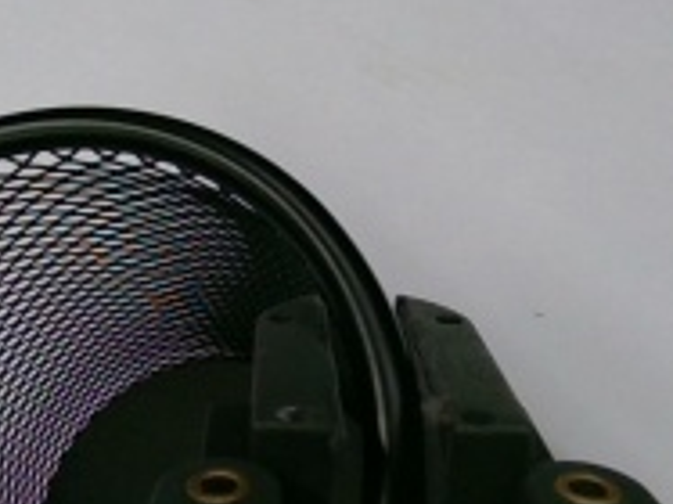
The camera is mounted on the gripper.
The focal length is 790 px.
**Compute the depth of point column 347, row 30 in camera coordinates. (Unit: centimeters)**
28.2 centimeters

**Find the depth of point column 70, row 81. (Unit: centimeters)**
27.4 centimeters

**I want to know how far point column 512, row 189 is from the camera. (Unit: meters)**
0.249 meters

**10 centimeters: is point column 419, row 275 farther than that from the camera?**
Yes

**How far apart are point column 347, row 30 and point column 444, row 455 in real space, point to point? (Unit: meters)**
0.229 meters

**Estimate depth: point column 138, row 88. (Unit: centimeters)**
27.2 centimeters

